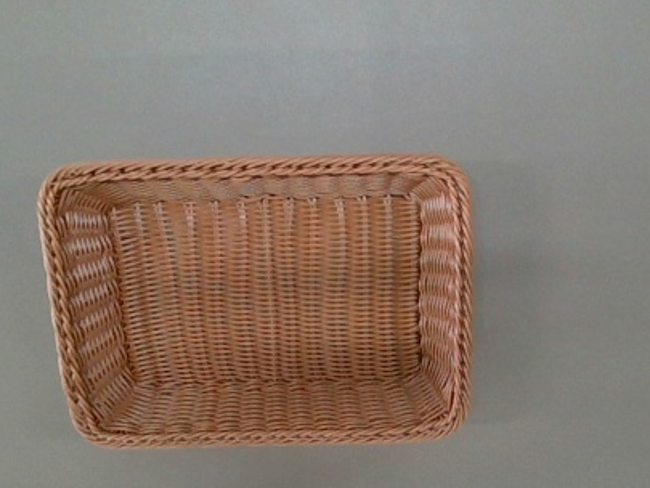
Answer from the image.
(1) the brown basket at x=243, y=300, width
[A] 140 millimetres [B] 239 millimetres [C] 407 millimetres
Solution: B
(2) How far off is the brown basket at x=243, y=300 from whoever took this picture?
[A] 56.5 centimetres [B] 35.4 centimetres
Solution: A
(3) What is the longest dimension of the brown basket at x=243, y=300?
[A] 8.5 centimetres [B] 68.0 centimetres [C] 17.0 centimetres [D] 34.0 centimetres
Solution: D
